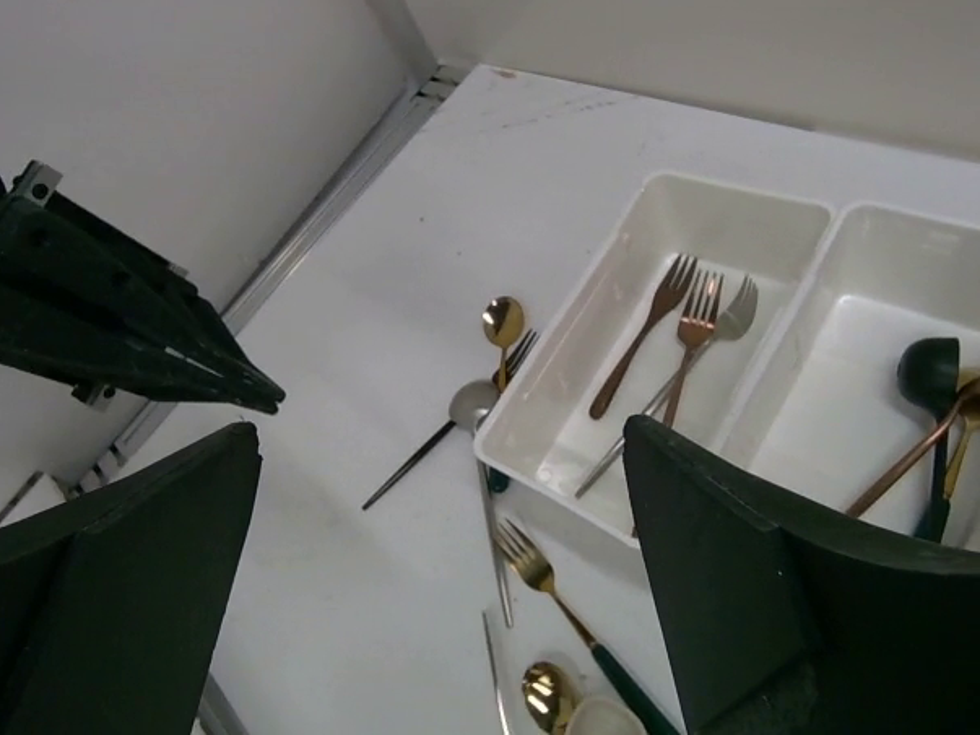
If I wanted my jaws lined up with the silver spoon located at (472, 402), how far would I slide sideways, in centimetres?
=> right: 1.4
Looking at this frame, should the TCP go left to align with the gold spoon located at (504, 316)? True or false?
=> False.
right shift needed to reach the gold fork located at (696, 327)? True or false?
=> True.
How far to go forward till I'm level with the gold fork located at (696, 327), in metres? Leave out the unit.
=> 0.256
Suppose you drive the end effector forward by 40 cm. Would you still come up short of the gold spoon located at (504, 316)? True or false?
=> False.
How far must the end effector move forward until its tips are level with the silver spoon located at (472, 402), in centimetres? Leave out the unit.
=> 24.2
